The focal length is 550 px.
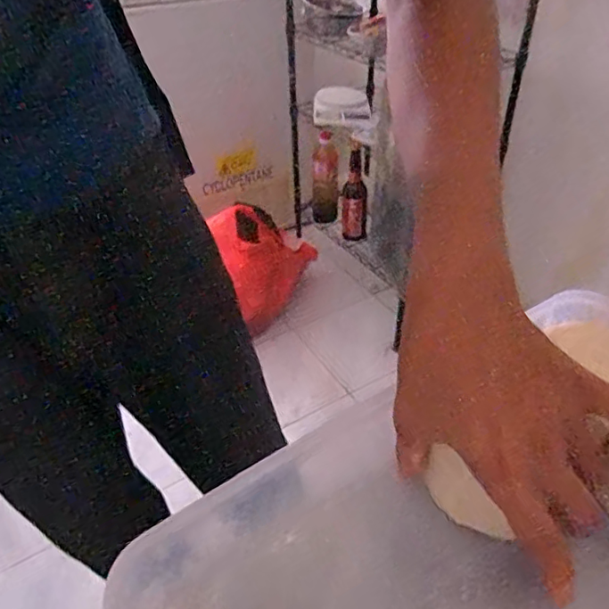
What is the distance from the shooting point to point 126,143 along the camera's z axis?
20.88 inches

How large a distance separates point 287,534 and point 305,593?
34 millimetres

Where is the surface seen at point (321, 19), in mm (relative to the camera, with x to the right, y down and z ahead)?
(40, -669, 1299)

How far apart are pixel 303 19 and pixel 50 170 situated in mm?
1036

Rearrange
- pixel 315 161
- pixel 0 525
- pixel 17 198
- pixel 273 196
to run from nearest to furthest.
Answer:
pixel 17 198 < pixel 0 525 < pixel 315 161 < pixel 273 196

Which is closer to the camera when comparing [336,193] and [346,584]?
[346,584]

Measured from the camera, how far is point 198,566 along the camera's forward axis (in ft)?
0.972

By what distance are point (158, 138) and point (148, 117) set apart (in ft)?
0.070

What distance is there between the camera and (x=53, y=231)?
51.9cm

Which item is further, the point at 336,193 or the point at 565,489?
the point at 336,193

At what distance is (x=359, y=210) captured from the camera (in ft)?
4.963

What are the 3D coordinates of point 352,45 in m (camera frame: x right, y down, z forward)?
(0.106, -0.571, 1.217)

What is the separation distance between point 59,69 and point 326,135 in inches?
41.52

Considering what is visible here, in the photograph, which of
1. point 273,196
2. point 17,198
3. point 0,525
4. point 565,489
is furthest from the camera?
point 273,196

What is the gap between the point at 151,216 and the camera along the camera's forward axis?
561 millimetres

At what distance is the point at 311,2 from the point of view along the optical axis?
1.322 meters

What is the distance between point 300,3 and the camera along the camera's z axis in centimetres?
132.2

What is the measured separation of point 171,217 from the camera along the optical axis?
1.877 feet

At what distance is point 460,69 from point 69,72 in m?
0.347

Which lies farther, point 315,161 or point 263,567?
point 315,161

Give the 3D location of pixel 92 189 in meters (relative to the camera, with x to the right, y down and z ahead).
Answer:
(-0.203, -0.110, 0.529)

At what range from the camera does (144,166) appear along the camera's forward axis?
54.6cm

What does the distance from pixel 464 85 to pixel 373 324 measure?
1253 millimetres
